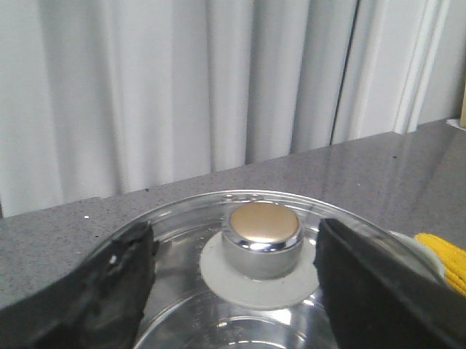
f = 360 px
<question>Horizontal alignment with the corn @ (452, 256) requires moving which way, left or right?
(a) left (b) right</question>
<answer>b</answer>
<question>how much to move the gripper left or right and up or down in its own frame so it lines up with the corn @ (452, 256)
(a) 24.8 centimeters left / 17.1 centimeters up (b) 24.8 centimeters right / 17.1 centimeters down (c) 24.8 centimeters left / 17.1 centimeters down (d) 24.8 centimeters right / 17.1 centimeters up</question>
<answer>b</answer>
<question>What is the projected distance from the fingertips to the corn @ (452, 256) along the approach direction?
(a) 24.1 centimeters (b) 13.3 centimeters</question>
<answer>a</answer>
